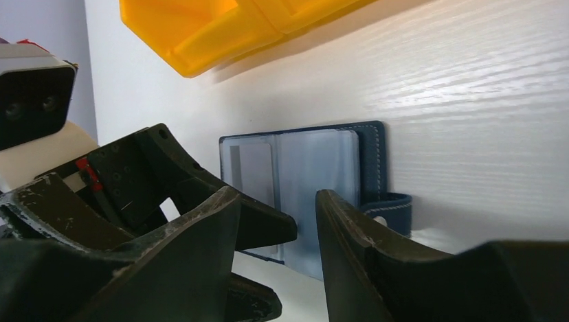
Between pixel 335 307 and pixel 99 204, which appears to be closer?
pixel 335 307

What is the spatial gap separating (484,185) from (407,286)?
0.375 feet

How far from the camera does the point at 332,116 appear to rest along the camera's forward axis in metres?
0.193

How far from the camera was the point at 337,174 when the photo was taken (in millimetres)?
185

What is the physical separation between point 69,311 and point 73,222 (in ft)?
0.372

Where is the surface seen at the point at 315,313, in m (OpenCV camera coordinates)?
(0.023, 0.112, 0.217)

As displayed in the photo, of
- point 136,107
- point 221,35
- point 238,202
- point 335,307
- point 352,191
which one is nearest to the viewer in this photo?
point 335,307

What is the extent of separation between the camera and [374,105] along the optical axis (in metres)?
0.173

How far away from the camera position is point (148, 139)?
19.8 centimetres

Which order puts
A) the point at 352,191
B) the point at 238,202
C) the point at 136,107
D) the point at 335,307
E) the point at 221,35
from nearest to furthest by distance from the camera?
the point at 335,307 → the point at 238,202 → the point at 352,191 → the point at 221,35 → the point at 136,107

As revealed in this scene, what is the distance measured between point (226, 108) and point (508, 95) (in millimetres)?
210

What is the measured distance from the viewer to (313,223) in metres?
0.203

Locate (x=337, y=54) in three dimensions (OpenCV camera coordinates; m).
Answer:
(0.034, -0.067, 0.187)

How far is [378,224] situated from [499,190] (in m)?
0.077

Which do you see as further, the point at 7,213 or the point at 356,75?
the point at 356,75

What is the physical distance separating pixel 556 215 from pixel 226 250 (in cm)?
13.6

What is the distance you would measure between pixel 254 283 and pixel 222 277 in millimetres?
38

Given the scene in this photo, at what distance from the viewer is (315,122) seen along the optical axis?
8.00 inches

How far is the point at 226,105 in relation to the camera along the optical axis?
272 mm

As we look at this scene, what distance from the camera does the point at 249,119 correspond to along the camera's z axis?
0.826 feet

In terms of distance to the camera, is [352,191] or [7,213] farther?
[352,191]

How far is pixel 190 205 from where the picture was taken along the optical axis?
0.680 feet

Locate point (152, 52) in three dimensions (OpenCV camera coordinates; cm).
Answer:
(-16.7, -13.8, 37.2)
